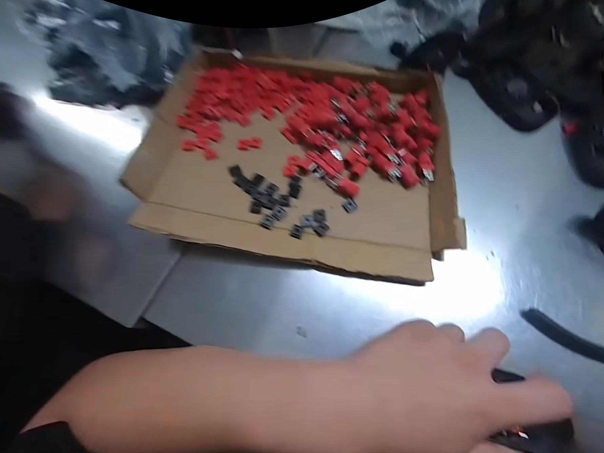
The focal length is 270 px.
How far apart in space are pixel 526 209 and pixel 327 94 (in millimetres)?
308

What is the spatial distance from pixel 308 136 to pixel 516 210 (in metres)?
0.30

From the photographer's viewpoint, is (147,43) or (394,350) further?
(147,43)

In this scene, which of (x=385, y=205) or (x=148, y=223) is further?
(x=385, y=205)

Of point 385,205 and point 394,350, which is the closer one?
point 394,350

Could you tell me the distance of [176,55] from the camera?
0.36 metres

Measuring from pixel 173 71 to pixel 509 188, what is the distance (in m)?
0.48

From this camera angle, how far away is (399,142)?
0.31 meters

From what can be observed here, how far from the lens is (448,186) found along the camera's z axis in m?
0.28

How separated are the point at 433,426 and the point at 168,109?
1.293ft

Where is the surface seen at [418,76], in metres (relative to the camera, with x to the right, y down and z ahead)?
(0.143, -0.184, 0.330)

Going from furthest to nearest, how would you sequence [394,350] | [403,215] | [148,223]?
[403,215]
[148,223]
[394,350]

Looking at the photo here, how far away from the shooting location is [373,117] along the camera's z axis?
12.42 inches

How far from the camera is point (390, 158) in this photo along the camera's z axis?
1.014 feet

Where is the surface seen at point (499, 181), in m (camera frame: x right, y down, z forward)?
(0.283, -0.064, 0.387)

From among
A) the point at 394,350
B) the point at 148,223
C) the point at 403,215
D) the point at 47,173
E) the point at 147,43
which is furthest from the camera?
the point at 47,173

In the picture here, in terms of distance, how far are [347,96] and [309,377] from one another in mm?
318

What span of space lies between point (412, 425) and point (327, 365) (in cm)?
6.1

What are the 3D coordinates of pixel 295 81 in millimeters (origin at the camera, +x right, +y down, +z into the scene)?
(-9, -192, 358)

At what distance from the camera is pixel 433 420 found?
0.536 feet

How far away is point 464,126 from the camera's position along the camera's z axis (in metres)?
0.41

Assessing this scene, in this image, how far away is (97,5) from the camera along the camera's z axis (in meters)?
0.39

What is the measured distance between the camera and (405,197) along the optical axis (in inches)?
11.66
